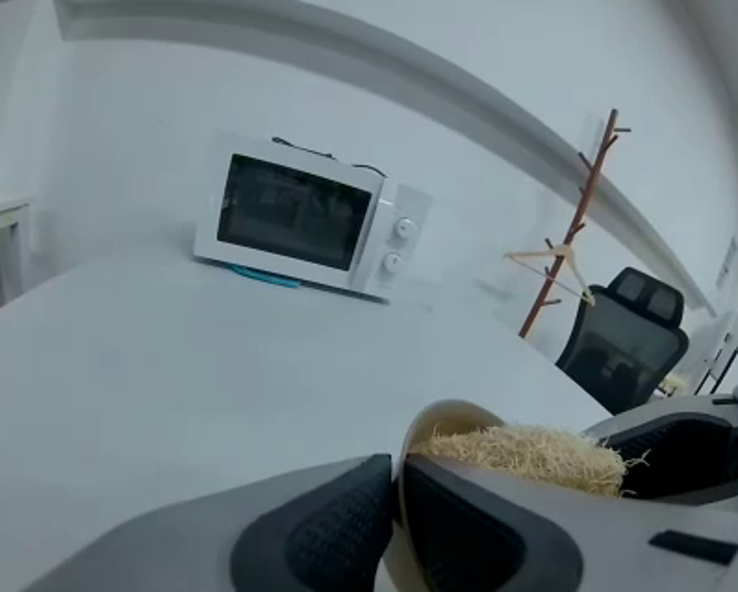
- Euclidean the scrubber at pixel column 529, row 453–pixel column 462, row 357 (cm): 42
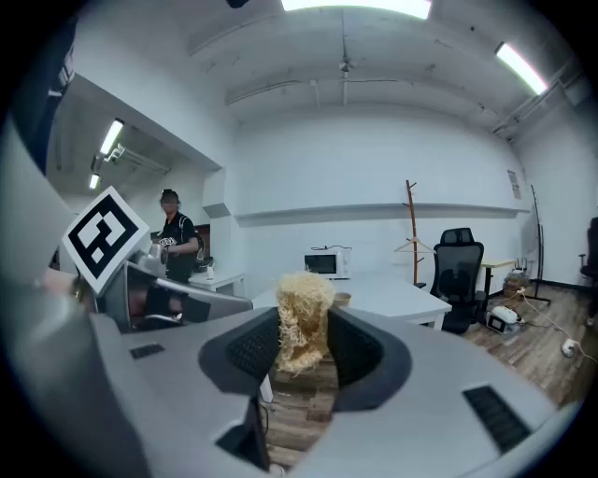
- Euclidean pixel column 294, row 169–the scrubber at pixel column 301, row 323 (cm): 179
